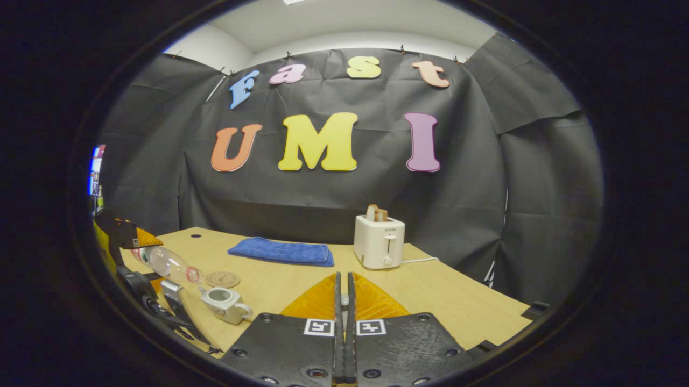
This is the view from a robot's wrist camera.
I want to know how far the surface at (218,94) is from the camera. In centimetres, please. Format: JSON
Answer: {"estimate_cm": 78.6}
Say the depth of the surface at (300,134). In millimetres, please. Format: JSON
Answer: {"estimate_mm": 725}
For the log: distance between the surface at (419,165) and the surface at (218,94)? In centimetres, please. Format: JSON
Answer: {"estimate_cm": 142.2}
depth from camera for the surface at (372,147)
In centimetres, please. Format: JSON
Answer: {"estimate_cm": 68.9}
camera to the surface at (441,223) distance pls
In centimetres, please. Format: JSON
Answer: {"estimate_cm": 64.0}
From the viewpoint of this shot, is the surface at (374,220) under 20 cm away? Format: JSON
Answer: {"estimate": false}
